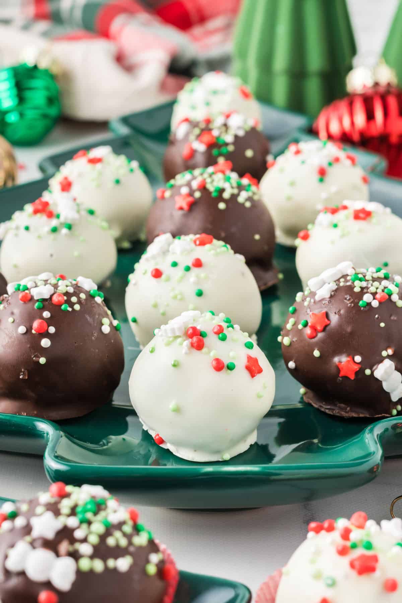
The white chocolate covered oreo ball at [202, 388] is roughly 3.8cm across.
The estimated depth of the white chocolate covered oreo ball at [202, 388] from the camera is 30.7cm.
